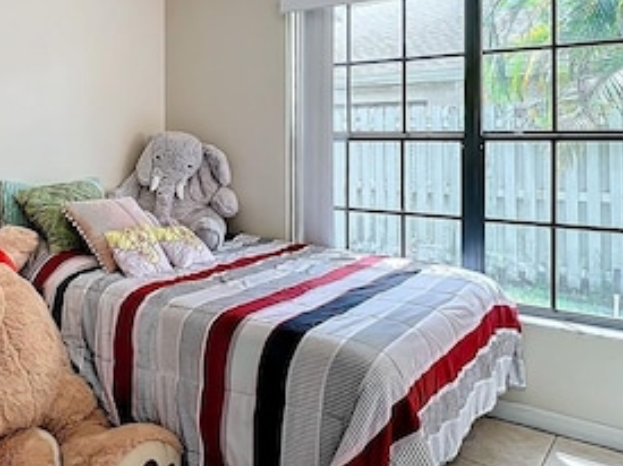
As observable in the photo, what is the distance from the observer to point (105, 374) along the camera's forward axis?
7.59 feet

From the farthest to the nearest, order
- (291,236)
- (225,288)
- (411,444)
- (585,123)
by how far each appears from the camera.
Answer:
(291,236)
(585,123)
(225,288)
(411,444)

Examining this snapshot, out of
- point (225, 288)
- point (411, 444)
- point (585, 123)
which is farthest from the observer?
point (585, 123)

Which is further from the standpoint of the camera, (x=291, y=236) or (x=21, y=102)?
(x=291, y=236)

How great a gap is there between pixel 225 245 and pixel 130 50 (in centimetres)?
128

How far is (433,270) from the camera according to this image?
2910mm

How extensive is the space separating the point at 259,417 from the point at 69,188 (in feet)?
5.05

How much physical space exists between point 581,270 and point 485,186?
1.66ft

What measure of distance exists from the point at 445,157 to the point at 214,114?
4.25ft

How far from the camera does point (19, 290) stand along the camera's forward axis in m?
2.17

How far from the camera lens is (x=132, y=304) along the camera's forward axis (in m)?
2.29

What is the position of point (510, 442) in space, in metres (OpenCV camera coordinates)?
(0.75, 0.81, 2.90)

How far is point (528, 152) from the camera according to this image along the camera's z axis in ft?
9.98

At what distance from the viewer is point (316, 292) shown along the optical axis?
8.02ft

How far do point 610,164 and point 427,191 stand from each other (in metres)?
0.76

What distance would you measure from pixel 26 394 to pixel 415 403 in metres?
1.22

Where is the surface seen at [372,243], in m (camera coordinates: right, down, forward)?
(0.28, 0.03, 3.46)

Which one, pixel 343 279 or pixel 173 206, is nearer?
pixel 343 279

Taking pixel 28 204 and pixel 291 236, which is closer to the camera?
pixel 28 204

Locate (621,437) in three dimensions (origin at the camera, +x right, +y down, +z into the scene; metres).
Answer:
(1.14, 0.76, 2.89)

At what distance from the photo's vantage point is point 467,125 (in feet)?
10.2

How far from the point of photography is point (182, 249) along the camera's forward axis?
9.27 ft

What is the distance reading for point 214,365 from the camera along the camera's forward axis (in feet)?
6.89
